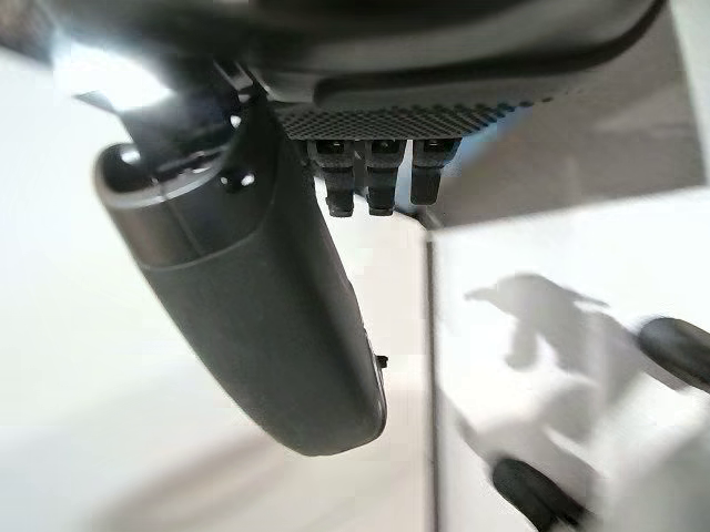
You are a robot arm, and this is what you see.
Distance from point 337,365 to point 435,48 in centimeters? A rough figure will do. Approximately 6 cm.
Say which is more distant from the camera: point 445,328 or point 506,49. Point 445,328.
Taking point 382,142 as the reference, how far behind it is point 435,334 in depth in centimeters? A rough figure will do. Approximately 59 cm.
